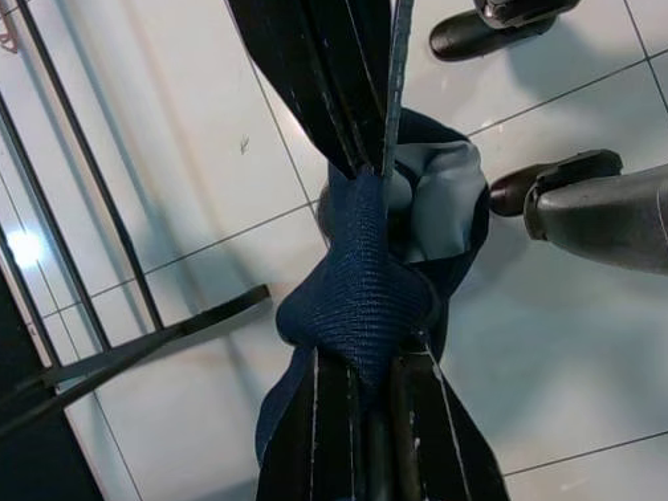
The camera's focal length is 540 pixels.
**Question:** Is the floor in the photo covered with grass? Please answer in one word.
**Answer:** No

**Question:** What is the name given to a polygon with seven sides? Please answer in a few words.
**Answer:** A heptagon

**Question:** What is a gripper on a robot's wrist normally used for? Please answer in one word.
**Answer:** Grasping

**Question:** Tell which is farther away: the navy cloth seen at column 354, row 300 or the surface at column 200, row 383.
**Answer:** the surface at column 200, row 383

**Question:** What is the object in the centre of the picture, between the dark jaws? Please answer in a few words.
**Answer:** A piece of navy fabric

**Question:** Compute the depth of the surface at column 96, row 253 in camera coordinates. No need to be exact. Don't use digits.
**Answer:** ninety-six centimetres

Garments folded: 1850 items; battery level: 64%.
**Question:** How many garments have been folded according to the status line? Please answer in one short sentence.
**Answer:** A total of 1850 garments have been folded.

